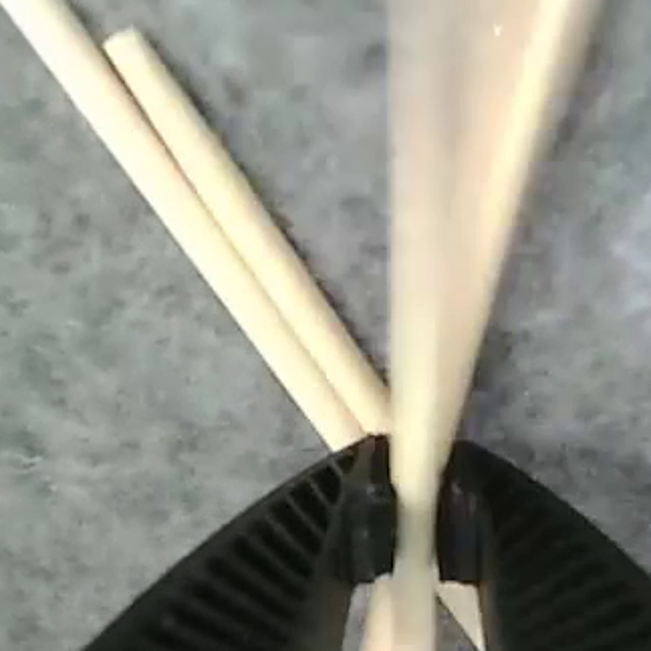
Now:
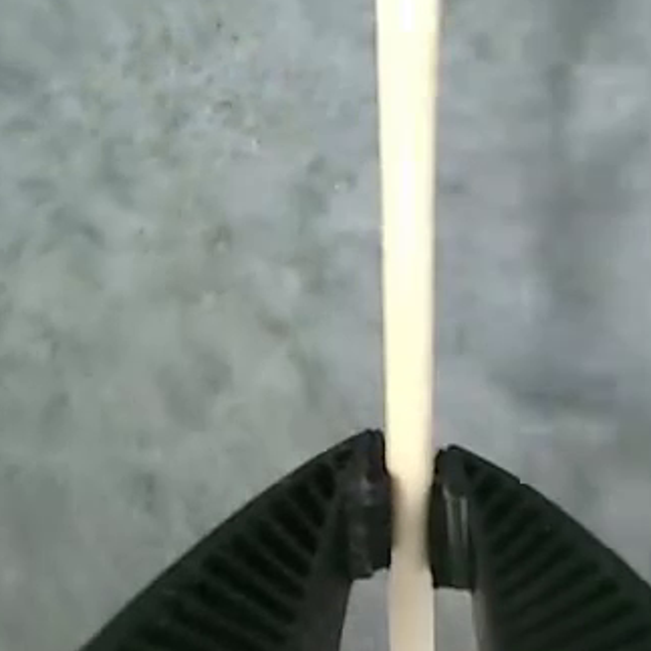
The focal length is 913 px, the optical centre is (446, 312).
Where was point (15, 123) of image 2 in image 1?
out of view
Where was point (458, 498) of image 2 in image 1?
on the gripper
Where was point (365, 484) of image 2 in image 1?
on the gripper
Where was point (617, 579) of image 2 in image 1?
on the gripper
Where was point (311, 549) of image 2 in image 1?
on the gripper
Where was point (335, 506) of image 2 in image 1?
on the gripper
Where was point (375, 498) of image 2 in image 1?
on the gripper
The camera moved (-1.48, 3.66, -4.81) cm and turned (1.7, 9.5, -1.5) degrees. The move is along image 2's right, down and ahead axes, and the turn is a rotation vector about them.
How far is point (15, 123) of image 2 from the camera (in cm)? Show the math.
In image 1: out of view, so can't triangulate
Depth ≈ 15.5 cm
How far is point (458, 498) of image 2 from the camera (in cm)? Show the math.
In image 1: it moves with the camera, so can't triangulate
Depth ≈ 11.7 cm
